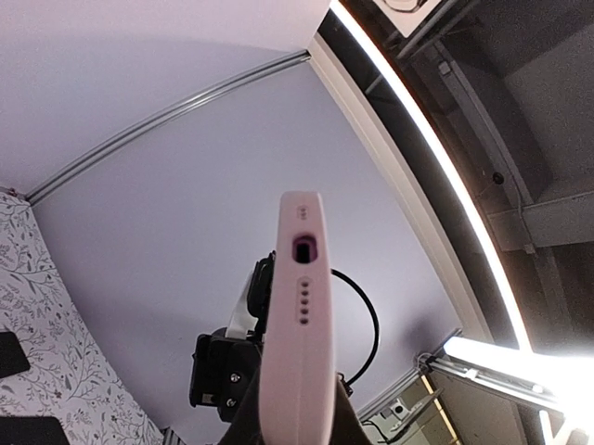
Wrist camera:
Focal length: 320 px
- The surface at (462, 247) is how far from the surface at (474, 150) (m)? Leave out the unit.
= 0.89
- The surface at (71, 128) is how far from the surface at (476, 35) (m)? Leave out the unit.
= 2.78
- The surface at (440, 245) is how far from the surface at (226, 135) (m)? Leave out the unit.
= 2.31
- Tell me how far into the scene the surface at (440, 245) sits, measured from the camera. Report lengths in m. Leave out the unit.
= 2.57
- Work out which of the surface at (474, 150) and the surface at (468, 209) is closer to the camera.
= surface at (468, 209)
- I'd like the distance from the camera to the surface at (71, 128). Report lengths in m. Leave out the unit.
= 0.57
- Has the surface at (462, 247) got more than 4 meters of space between it and the camera?
= no
